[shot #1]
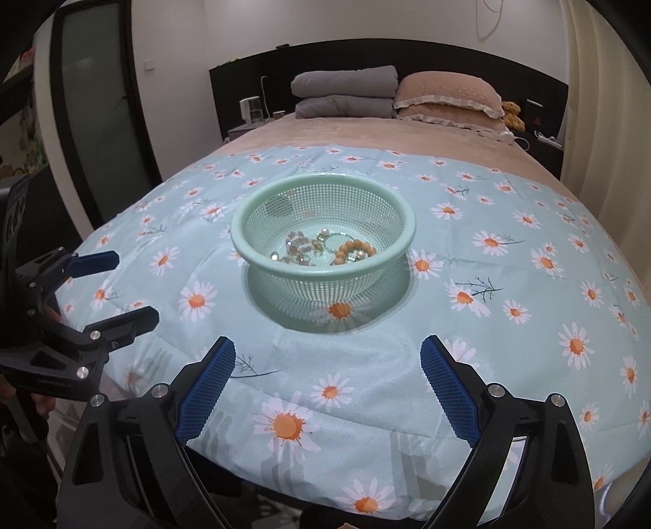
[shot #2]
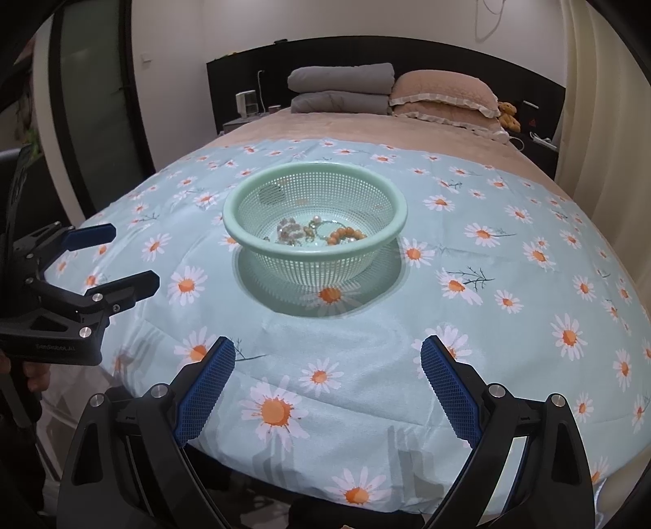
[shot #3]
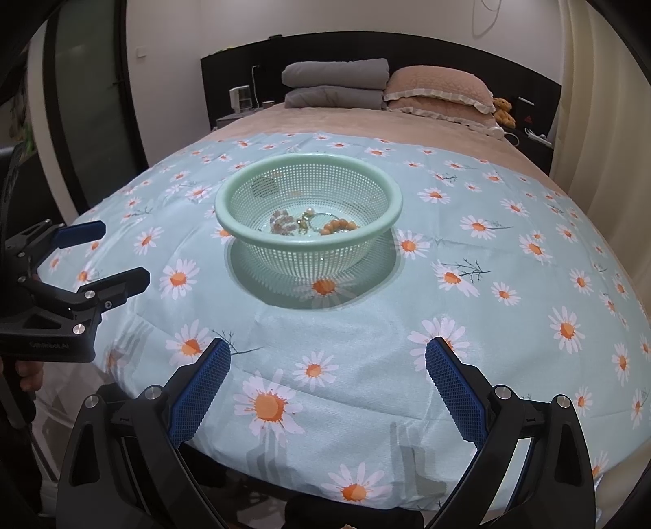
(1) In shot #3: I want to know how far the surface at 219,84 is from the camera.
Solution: I'd say 163.9 cm.
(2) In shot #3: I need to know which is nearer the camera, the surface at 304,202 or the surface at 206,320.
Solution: I'd say the surface at 206,320.
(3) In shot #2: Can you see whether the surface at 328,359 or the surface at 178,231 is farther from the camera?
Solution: That's the surface at 178,231.
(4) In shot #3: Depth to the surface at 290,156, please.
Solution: Roughly 33.1 cm from the viewpoint.
